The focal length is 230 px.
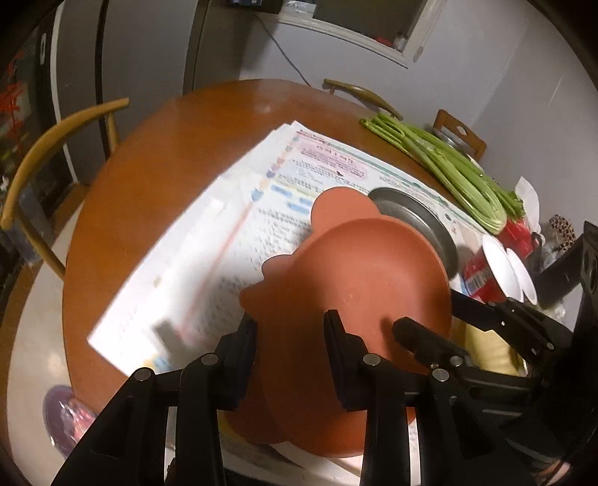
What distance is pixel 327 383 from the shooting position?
11.4 centimetres

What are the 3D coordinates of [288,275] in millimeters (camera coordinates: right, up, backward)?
(-3, -10, -119)

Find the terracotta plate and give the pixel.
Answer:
(359, 276)

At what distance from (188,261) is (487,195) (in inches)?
21.58

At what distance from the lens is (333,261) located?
0.14 m

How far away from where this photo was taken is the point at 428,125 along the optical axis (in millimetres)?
1144

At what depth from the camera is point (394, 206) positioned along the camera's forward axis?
281 millimetres

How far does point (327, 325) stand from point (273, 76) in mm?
1461

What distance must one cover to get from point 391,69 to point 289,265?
146.0cm

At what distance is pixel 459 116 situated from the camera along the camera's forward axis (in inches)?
40.42

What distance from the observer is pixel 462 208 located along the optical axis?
0.39 m

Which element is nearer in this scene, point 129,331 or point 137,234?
point 129,331

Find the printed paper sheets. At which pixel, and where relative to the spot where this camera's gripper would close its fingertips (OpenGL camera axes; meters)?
(209, 239), offset (-0.067, 0.048, -0.043)

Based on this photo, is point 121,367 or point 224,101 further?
point 224,101

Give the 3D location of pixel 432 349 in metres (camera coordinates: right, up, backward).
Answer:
(0.073, -0.049, -0.099)

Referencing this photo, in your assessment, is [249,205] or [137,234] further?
[249,205]

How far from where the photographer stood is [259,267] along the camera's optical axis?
173mm

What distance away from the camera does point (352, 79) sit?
3.366 feet

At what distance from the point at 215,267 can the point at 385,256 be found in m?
0.12
